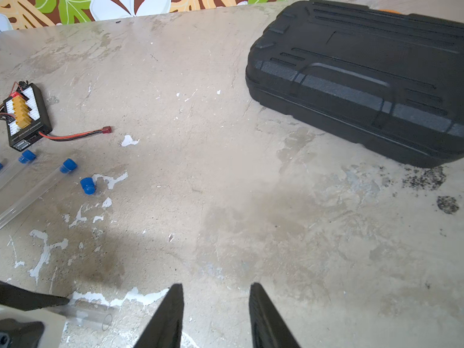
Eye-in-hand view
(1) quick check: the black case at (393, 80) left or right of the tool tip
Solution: right
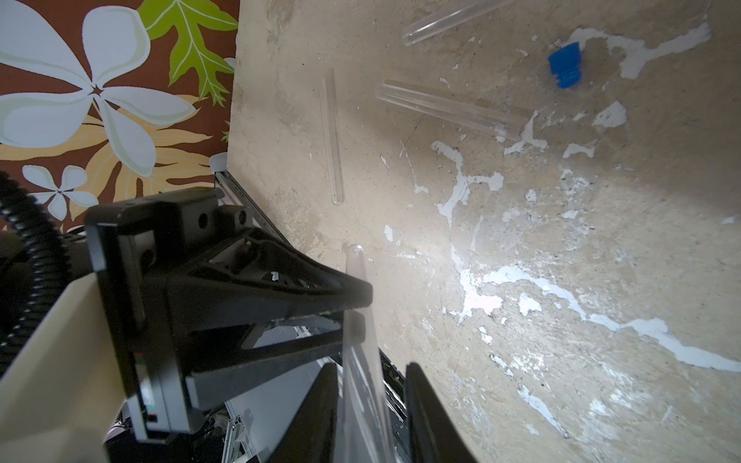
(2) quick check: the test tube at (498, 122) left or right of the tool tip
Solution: right
